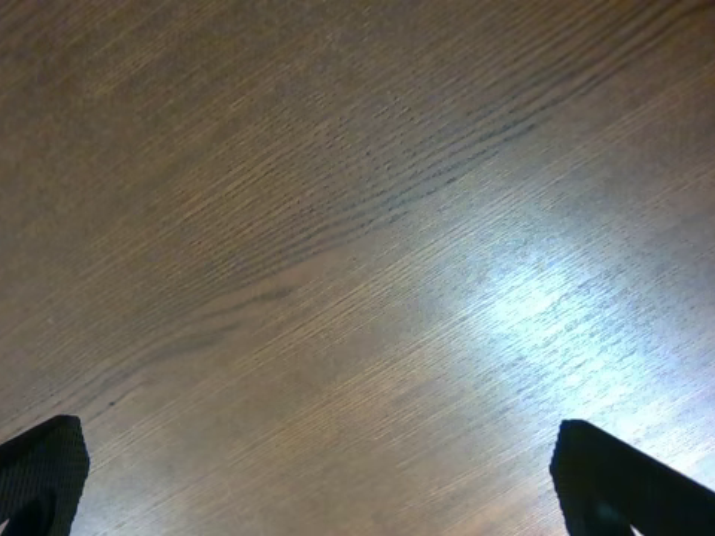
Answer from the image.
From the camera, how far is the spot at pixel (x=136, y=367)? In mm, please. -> Approximately 266mm.
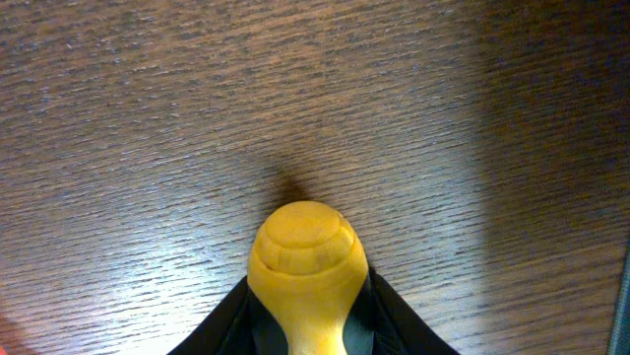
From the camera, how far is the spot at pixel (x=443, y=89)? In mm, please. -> Approximately 75mm.
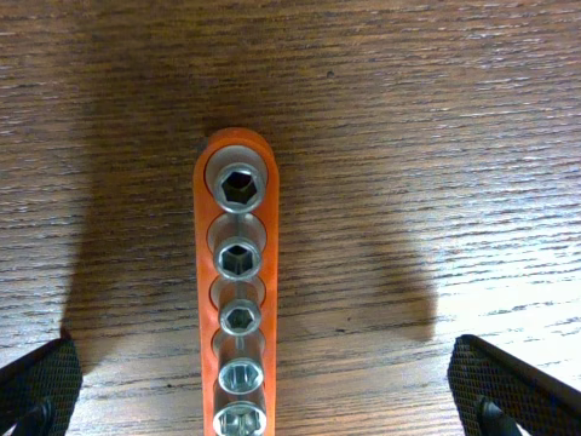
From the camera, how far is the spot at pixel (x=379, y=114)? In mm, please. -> Approximately 83mm.
